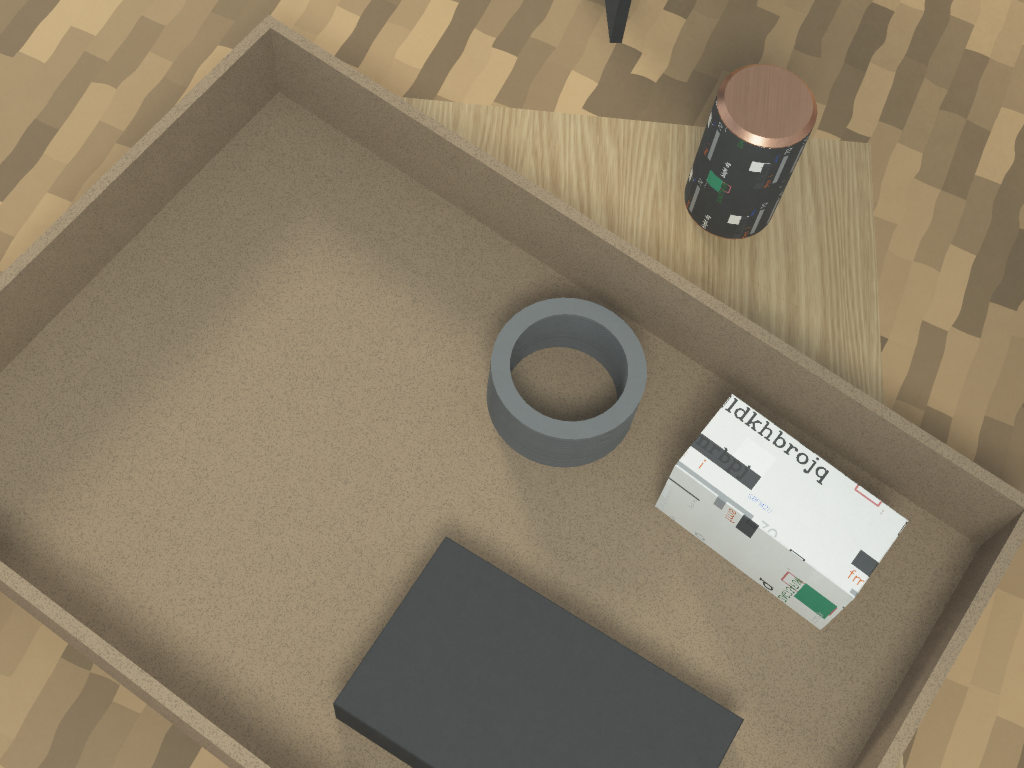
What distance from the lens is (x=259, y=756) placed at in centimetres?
81.5

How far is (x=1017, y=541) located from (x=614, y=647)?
0.822ft

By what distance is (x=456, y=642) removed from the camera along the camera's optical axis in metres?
0.809

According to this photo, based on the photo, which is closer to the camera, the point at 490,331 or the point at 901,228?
the point at 490,331

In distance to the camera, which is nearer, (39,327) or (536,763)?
(536,763)

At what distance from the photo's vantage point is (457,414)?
917 millimetres

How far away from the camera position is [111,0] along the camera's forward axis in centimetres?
104.2

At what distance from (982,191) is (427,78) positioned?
0.420 metres

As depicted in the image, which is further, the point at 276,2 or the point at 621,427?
the point at 276,2

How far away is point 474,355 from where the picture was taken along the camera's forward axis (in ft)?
3.072

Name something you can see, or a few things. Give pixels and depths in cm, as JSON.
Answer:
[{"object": "box", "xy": [779, 512], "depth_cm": 82.6}]

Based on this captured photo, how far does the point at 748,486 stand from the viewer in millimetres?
831

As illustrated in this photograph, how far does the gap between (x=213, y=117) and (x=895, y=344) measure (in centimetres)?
49.8

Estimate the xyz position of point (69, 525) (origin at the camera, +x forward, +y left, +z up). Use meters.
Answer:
(0.866, 0.276, -0.088)

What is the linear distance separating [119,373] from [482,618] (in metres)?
0.297

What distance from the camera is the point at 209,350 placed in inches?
36.35

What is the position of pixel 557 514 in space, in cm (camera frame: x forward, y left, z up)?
(89.3, -2.9, -8.4)

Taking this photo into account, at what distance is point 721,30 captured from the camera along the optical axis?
107.3cm
